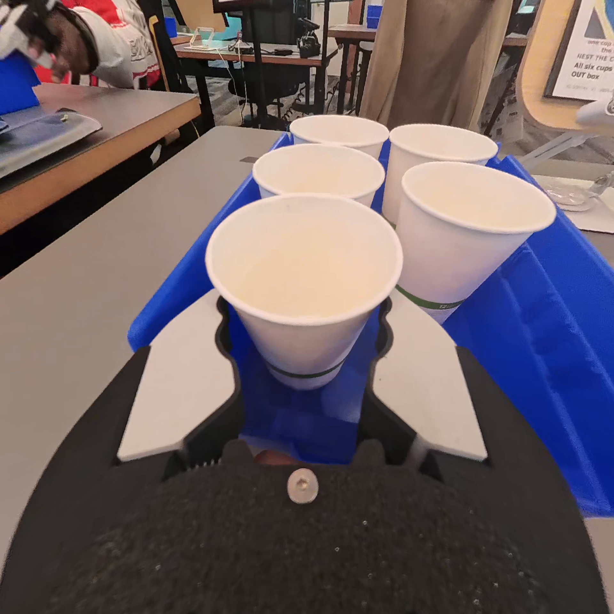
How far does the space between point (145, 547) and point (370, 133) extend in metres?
0.283

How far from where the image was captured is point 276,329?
0.329ft

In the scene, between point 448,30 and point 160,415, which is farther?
point 448,30

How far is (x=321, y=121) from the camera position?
0.814ft

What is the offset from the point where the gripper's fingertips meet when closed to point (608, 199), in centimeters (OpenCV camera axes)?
(46.6, -15.7, 25.4)

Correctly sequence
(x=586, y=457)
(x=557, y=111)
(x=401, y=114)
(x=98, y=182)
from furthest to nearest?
(x=401, y=114), (x=98, y=182), (x=557, y=111), (x=586, y=457)

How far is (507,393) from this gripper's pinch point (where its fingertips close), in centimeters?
15.1

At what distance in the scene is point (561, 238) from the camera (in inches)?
6.30

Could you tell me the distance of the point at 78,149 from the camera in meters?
0.346

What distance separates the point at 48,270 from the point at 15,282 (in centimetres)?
2.7

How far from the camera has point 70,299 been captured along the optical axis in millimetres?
240

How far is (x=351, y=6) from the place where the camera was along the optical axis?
3030 millimetres

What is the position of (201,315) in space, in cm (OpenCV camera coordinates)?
(-4.1, 0.3, 10.1)

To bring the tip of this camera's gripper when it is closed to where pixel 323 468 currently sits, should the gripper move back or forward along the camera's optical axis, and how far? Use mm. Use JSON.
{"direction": "back", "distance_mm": 91}

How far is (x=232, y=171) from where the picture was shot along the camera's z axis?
428 millimetres

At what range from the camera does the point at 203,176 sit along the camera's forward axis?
0.414 metres

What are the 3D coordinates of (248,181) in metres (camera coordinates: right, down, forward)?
(-0.042, -0.089, 0.183)

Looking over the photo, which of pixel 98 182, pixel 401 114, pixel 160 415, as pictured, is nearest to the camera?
pixel 160 415

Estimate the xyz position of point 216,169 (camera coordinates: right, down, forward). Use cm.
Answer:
(-15.1, -23.1, 43.2)

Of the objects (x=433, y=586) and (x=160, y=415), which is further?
(x=160, y=415)

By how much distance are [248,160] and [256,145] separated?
77 millimetres

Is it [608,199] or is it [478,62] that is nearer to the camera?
[608,199]

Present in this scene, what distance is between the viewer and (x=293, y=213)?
0.454 feet

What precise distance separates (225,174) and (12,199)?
0.838 feet

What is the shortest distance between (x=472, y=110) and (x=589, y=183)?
116.7 cm

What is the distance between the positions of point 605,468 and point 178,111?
27.97 inches

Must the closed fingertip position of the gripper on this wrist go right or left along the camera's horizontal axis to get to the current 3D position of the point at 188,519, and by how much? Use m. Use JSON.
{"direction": "left", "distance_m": 0.019}
